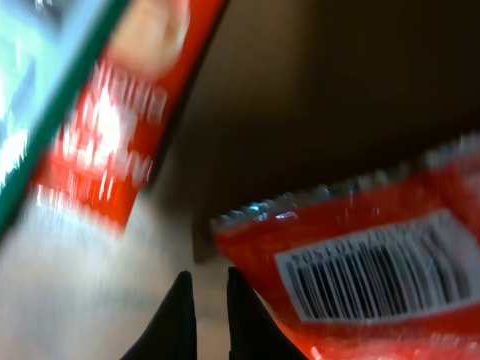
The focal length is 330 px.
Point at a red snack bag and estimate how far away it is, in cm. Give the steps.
Pixel: (99, 163)
Opposite edges: (90, 78), (170, 117)
Span in the image = √((170 − 90)² + (117 − 78)²) = 89 px
Actual span ≈ 2.0 cm
Depth = focal length × actual span / span in the image = 330 × 2.0 / 89 = 7.4 cm
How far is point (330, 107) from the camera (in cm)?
9.0
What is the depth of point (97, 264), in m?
0.106
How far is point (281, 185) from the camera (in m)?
0.098
